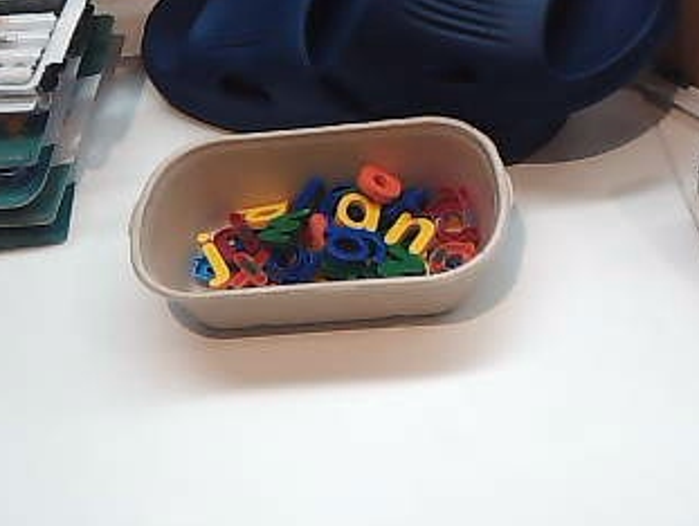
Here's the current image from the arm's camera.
How far away does the spot at (252, 158) sit from the point where this was shot? Give it in cm. Use a full sentence.
Answer: Along the camera's viewing axis, the spot at (252, 158) is 56.3 centimeters out.
between the spot at (100, 118) and the spot at (592, 252) which is further from camera
Use a full sentence.
Answer: Between the spot at (100, 118) and the spot at (592, 252), the object deeper in the scene is the spot at (100, 118).
Say whether the spot at (93, 327) sits closer to the lens than the spot at (171, 1) does. Answer yes or no.
Answer: yes
Straight-line distance, the spot at (569, 425) to the spot at (252, 158)? Give it in cm. Use a full sentence.
Answer: The Euclidean distance from the spot at (569, 425) to the spot at (252, 158) measures 22.5 centimeters.
Depth of the spot at (273, 432) from the viewer? Give it in cm. Use a full sentence.
Answer: The spot at (273, 432) appears at a camera distance of 48.8 centimeters.
